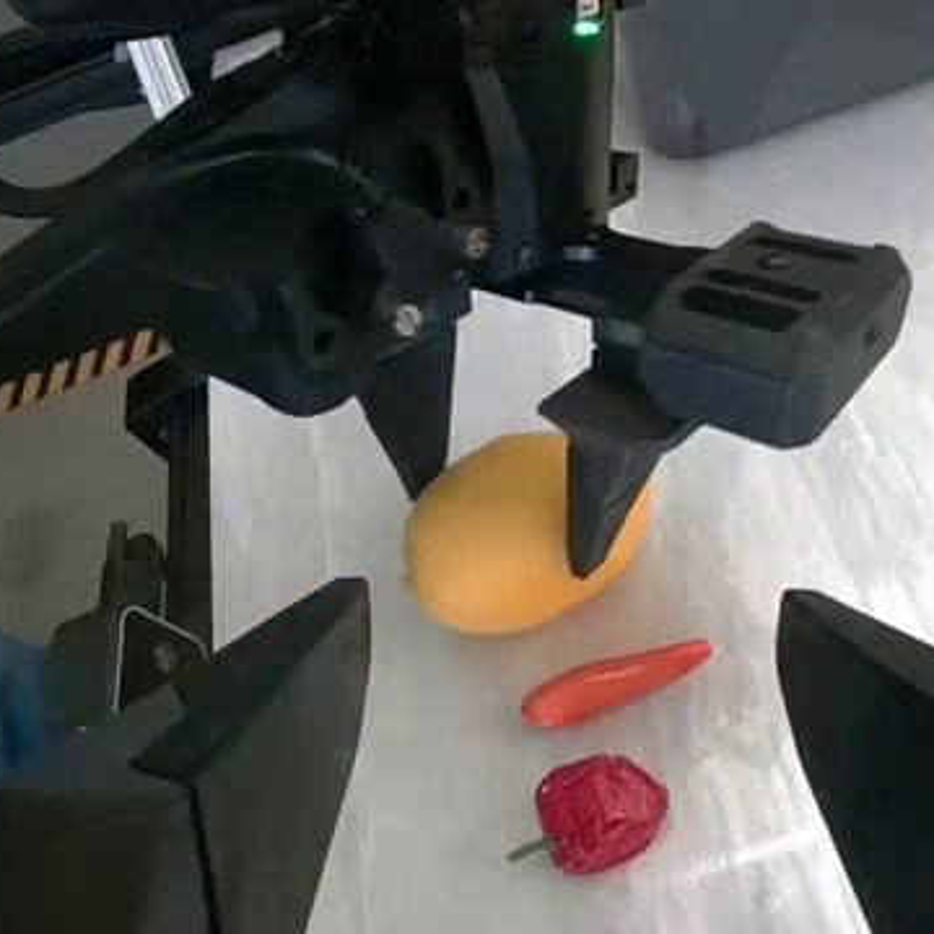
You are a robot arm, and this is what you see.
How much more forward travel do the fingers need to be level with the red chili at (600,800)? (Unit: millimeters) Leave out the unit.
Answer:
81
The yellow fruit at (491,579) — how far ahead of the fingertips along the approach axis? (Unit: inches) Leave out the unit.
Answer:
4.5
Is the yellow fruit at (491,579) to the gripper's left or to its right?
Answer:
left
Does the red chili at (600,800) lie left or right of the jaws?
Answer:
right
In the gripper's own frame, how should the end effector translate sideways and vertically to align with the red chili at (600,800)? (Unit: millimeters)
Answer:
right by 15 and down by 103
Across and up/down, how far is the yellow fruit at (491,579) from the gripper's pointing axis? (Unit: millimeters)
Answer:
left by 14 and down by 56
